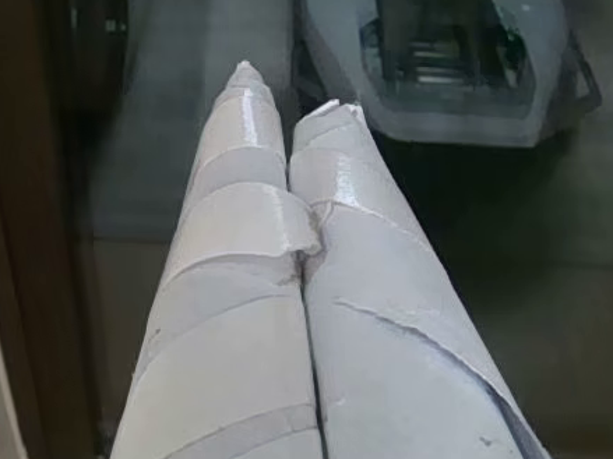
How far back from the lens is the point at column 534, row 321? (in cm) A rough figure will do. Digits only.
113
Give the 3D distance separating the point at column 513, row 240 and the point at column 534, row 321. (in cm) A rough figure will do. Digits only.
14
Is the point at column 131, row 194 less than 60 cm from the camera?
No
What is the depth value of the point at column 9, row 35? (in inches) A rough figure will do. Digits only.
31
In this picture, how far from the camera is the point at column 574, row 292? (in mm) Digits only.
1091
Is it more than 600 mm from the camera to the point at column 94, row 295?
Yes
